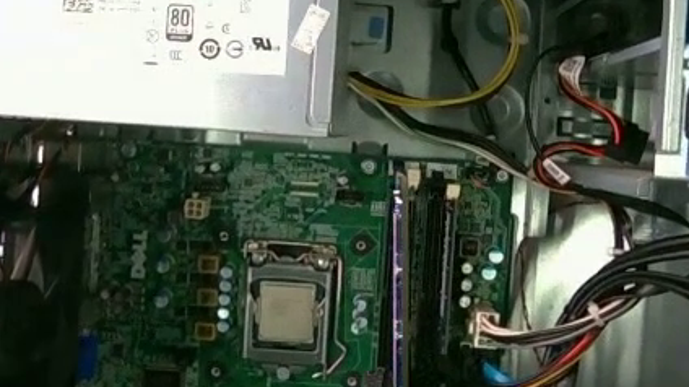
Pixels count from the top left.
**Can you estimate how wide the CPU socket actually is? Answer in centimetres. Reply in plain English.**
roughly 4.7 centimeters

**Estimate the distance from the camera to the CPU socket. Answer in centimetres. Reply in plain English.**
It's 34.7 centimeters away.

